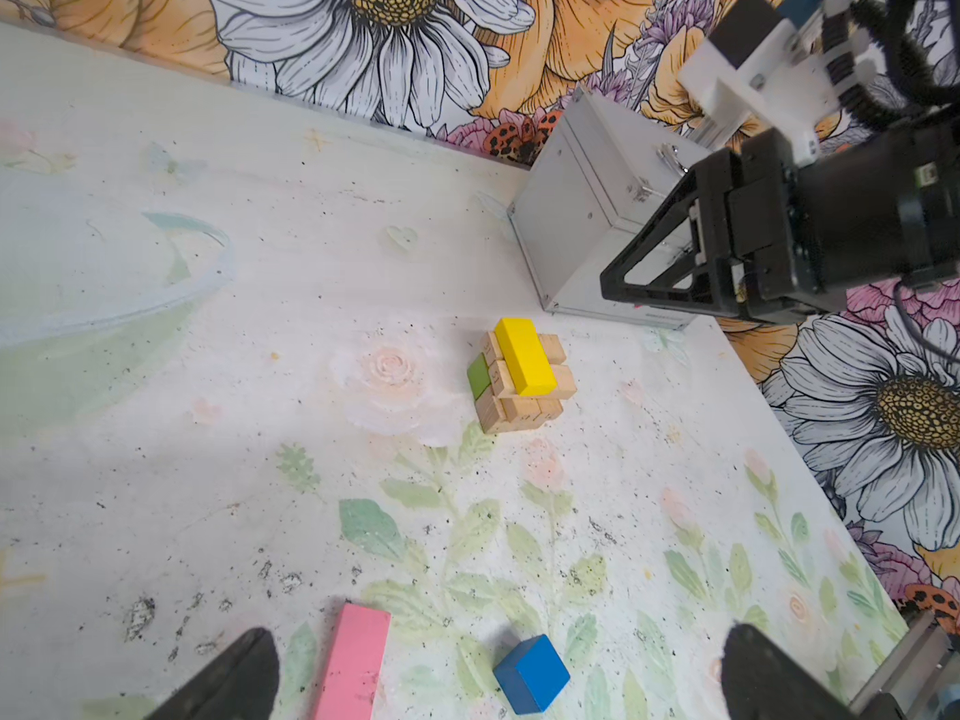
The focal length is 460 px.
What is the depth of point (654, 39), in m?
0.626
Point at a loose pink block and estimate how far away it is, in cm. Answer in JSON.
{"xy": [350, 673], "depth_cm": 24.9}
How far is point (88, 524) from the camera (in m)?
0.238
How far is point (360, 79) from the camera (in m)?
0.538
